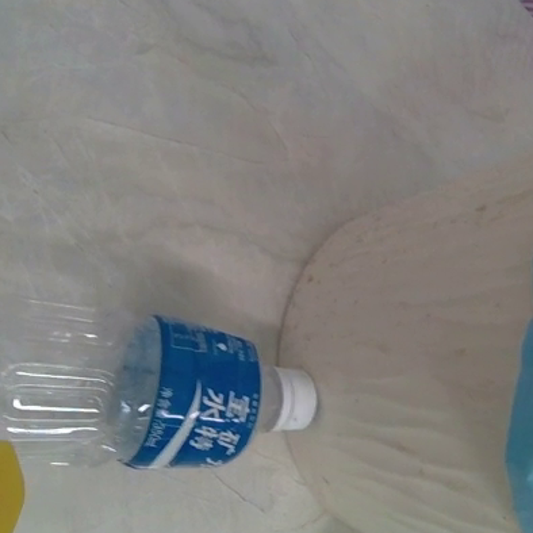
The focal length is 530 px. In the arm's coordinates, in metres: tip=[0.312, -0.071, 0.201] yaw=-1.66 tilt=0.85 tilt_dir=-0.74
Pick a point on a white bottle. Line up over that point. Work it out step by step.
White bottle: pixel (83, 387)
Where the gripper would land: (56, 408)
Error right in the image ~ 0.011 m
Error up in the image ~ 0.009 m
Image right, in the arm's axes = (cos(yaw), sin(yaw)) = (cos(-1.66), sin(-1.66)) = (-0.089, -0.996)
Image up, in the arm's axes = (-sin(yaw), cos(yaw)) = (0.996, -0.089)
Move = error right * image right + error up * image up = 0.011 * (-0.089, -0.996) + 0.009 * (0.996, -0.089) = (0.008, -0.012) m
New position = tip + move = (0.312, -0.071) + (0.008, -0.012) = (0.320, -0.083) m
Distance to move = sqrt(0.008**2 + (-0.012)**2) = 0.014 m
Lined up before the move (within 0.02 m)? 0.014 < 0.02, so yes
